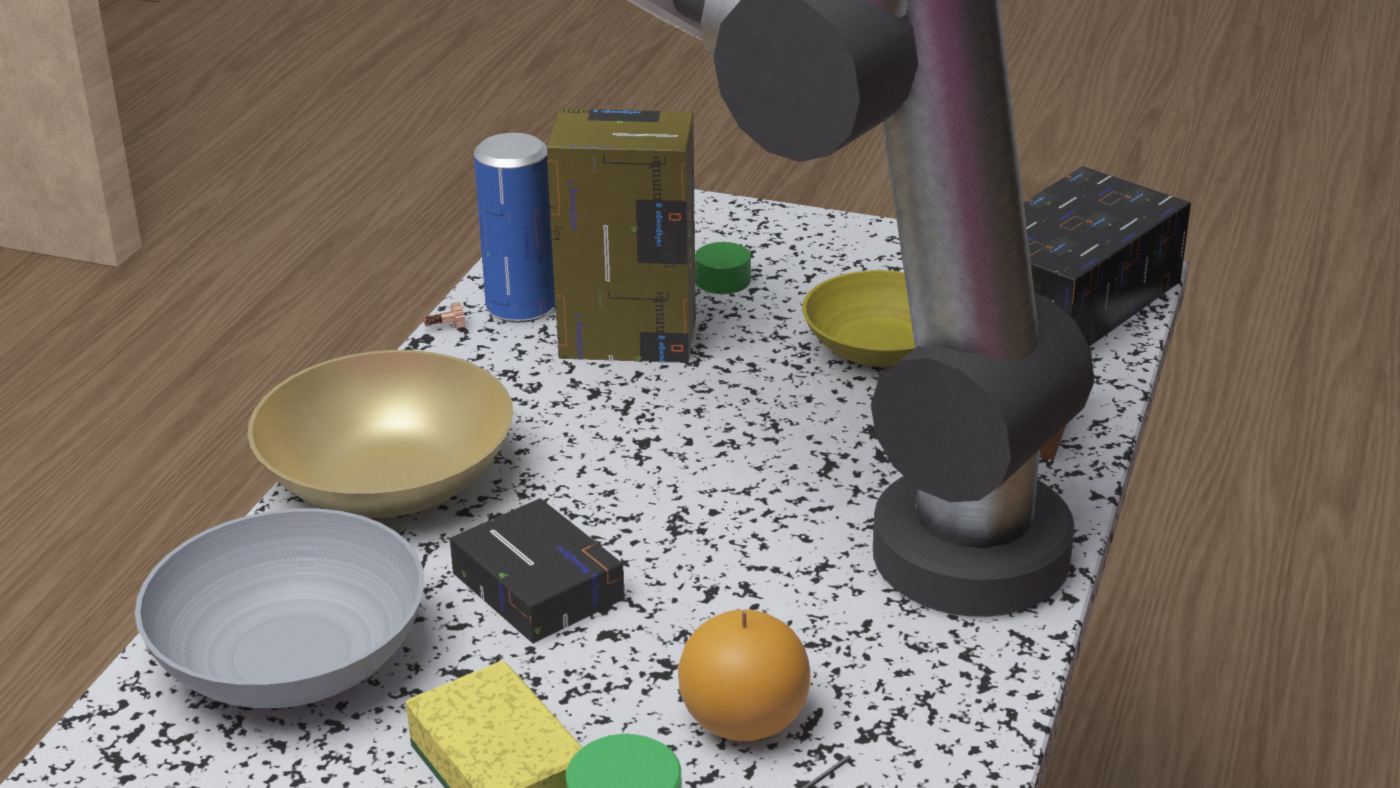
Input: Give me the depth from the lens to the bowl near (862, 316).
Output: 1.49 m.
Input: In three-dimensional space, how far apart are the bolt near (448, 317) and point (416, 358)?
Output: 0.12 m.
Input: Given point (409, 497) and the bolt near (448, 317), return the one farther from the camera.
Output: The bolt near (448, 317).
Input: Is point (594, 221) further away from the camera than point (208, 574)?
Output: Yes.
